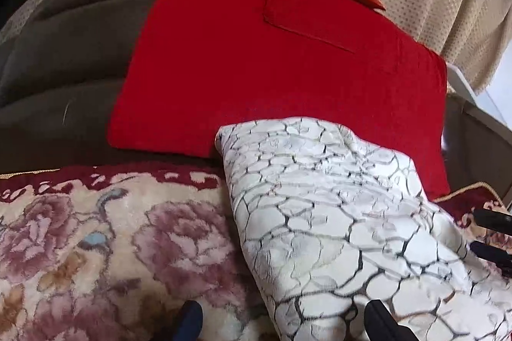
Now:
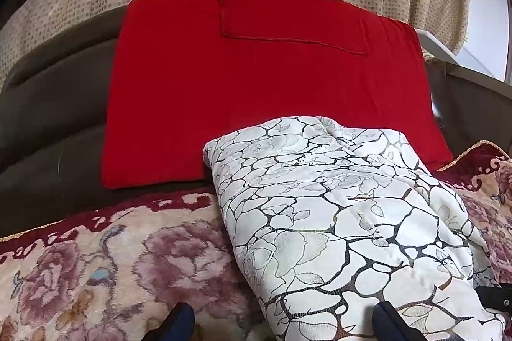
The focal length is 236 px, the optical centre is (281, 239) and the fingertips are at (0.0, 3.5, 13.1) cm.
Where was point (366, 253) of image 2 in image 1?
[377, 262]
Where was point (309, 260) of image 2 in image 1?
[324, 264]
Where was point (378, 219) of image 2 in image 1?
[389, 233]
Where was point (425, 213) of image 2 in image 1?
[429, 234]
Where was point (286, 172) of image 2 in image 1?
[303, 174]
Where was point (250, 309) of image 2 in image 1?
[248, 303]
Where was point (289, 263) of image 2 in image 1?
[305, 265]
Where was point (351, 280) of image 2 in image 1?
[362, 286]
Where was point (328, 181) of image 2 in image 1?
[344, 193]
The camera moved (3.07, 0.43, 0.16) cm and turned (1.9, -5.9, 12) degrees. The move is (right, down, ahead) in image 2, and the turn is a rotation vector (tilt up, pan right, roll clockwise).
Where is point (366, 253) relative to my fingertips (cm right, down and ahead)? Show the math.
In image 1: (377, 262)
Lens distortion: too large to triangulate
Depth ≈ 13.6 cm
Right of the camera ≈ 5.1 cm
Down from the camera ≈ 0.9 cm
Offset = (right, down, depth) - fingertips = (5.1, 0.9, 13.6) - (0.0, 3.5, 13.1) = (5.1, -2.6, 0.5) cm
Between the fingers? no
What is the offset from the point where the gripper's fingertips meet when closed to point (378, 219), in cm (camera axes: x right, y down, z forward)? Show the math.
In image 1: (389, 233)
Lens distortion: too large to triangulate
Depth ≈ 15.3 cm
Right of the camera ≈ 6.7 cm
Down from the camera ≈ -1.4 cm
Offset = (right, down, depth) - fingertips = (6.7, -1.4, 15.3) - (0.0, 3.5, 13.1) = (6.7, -4.9, 2.2) cm
Between the fingers? no
